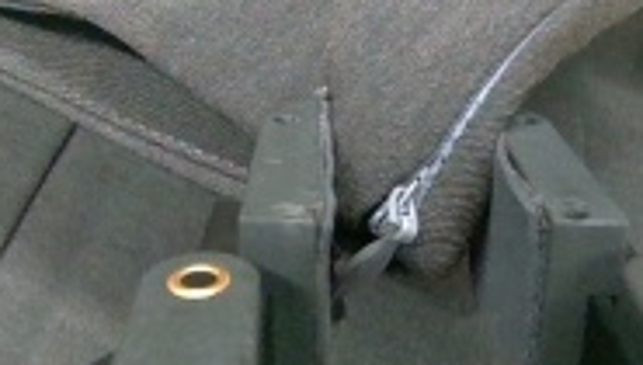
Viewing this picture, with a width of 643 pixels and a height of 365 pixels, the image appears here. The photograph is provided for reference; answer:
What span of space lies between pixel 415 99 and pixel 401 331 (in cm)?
6.6

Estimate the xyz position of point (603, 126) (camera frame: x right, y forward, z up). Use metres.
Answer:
(0.065, 0.173, 0.013)

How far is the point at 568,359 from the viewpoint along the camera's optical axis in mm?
79

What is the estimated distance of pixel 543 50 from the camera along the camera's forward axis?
10.8 centimetres

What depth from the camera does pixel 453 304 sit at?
166 mm

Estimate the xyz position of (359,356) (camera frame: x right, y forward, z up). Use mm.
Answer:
(8, 161, -36)

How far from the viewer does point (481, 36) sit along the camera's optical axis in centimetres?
11.7

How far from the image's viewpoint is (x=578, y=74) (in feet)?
0.583

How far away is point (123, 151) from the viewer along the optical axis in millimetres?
181

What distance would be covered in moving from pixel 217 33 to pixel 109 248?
0.175ft

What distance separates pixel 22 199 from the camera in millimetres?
175

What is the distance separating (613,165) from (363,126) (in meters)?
0.080

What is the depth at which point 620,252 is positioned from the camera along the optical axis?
0.074 metres

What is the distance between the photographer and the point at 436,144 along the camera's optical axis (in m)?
0.107

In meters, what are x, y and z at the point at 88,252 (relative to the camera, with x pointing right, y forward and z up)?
(-0.051, 0.170, -0.015)
